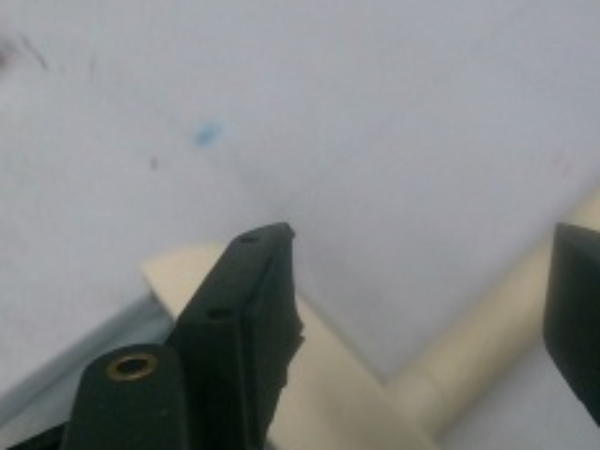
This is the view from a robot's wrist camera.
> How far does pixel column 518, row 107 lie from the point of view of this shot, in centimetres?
22.8 cm
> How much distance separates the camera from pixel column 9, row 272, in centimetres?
19.5 cm
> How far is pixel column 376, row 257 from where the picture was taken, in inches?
7.5 in
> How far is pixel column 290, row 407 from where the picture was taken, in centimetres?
15.7 cm
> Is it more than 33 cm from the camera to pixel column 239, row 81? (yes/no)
No
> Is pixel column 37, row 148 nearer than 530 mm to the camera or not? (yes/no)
Yes
